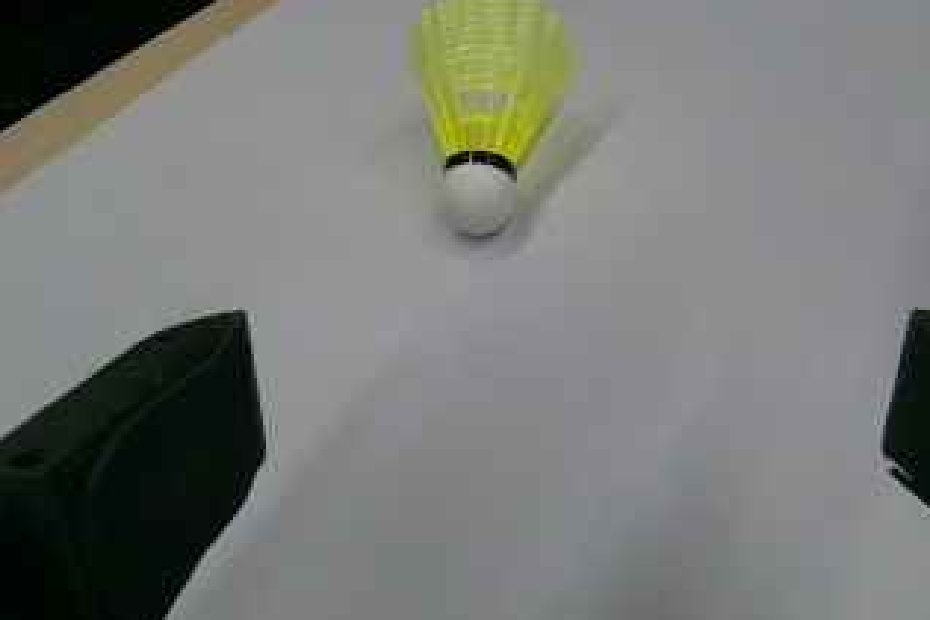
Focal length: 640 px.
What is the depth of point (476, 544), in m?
0.165
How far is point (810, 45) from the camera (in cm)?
30.0
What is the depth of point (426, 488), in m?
0.176
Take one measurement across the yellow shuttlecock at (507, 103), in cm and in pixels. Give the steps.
Actual size: about 5.1 cm
Endpoints: (435, 120), (562, 91)
Size in pixels = sqrt((562 - 435)^2 + (120 - 91)^2) = 130 px
